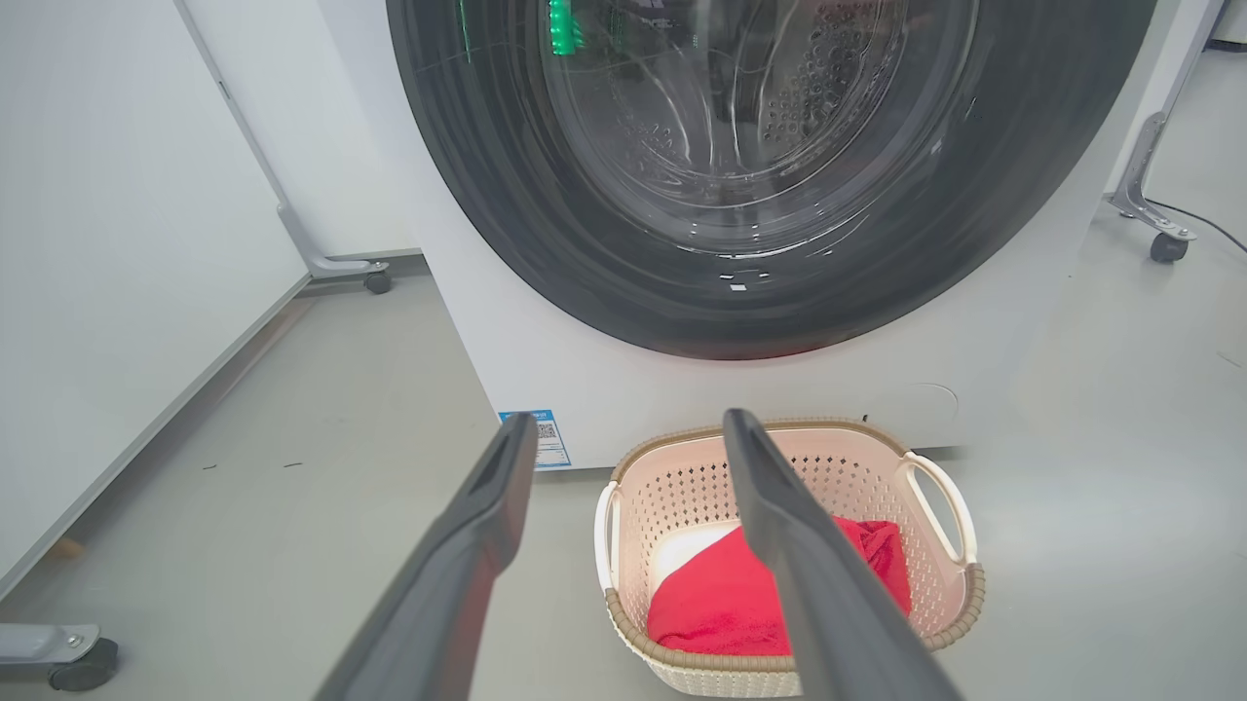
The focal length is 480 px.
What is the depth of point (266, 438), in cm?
73.7
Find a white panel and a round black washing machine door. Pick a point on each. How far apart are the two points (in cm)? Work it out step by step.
White panel: at (118, 244), depth ≈ 63.7 cm
Round black washing machine door: at (760, 175), depth ≈ 39.0 cm
Gap in the image plane ≈ 82.5 cm
Depth gap = 63.7 − 39.0 = 24.7 cm
Distance = √(gap in the image plane² + depth gap²) = √(82.5² + 24.7²) = 86.1 cm
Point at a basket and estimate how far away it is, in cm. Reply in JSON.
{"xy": [682, 487], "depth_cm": 48.9}
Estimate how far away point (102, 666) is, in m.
0.467
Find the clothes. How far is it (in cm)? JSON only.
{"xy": [711, 614], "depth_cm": 37.3}
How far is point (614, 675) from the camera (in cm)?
42.4
